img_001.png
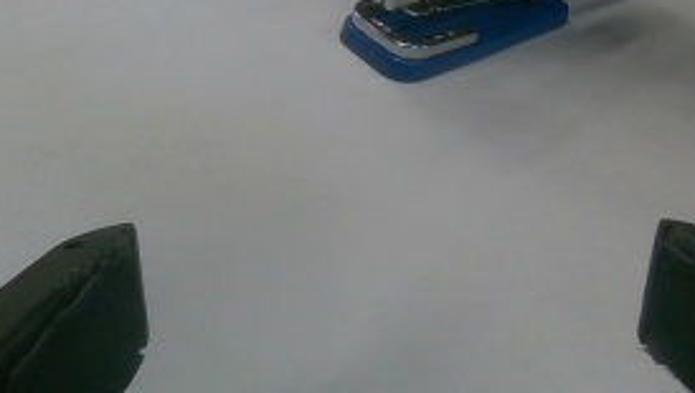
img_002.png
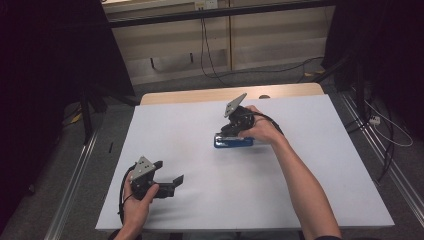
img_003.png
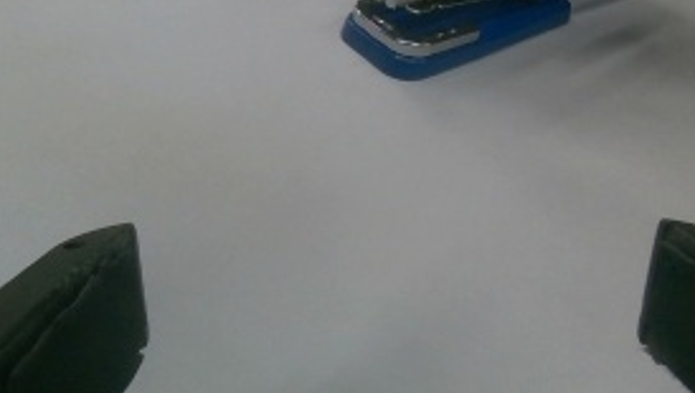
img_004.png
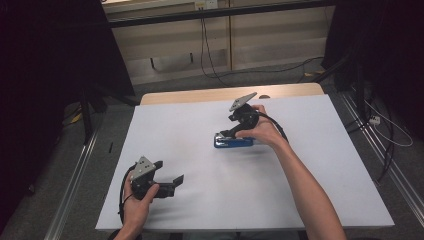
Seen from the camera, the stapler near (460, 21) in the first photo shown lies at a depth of 278 mm.
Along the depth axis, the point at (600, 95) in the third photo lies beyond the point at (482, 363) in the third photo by 110 mm.
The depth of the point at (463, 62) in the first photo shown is 278 mm.
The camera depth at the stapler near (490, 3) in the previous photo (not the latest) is 288 mm.
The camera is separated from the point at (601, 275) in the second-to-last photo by 190 mm.
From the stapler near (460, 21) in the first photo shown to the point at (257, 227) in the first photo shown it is 159 mm.
